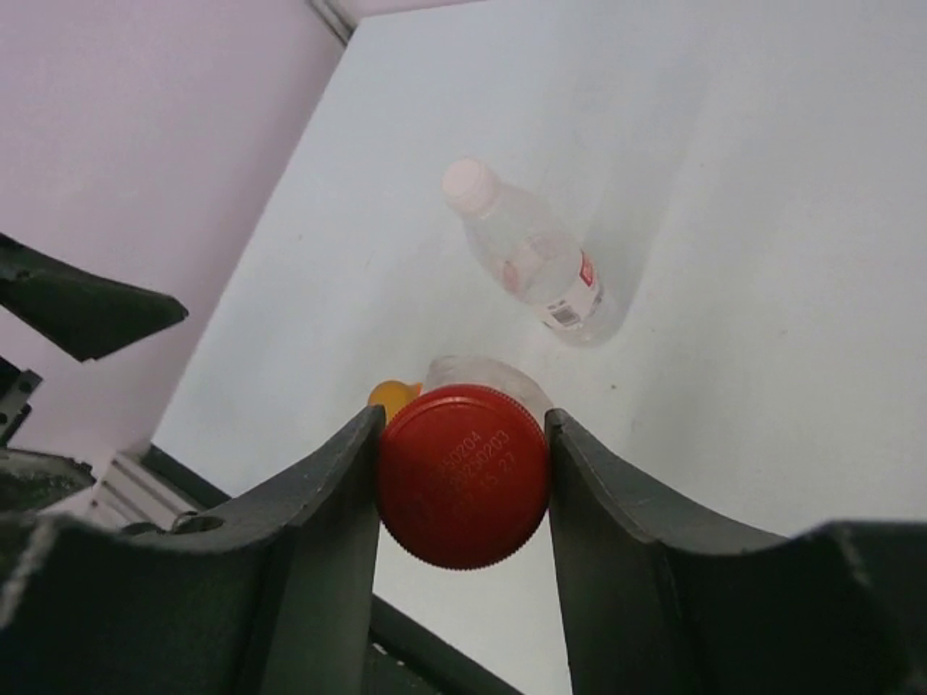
**Suppose someone insists the red cap at x=461, y=469 is not farther from the camera than the white cap at x=468, y=184. Are they wrong or right?**
Right.

**After rotating the image 180 degrees, would the label at x=565, y=314 be shown lower than the white cap at x=468, y=184?**
No.

**Which is nearer to bumping into the top border of the picture: the label at x=565, y=314 or the red cap at x=461, y=469?**
The label.

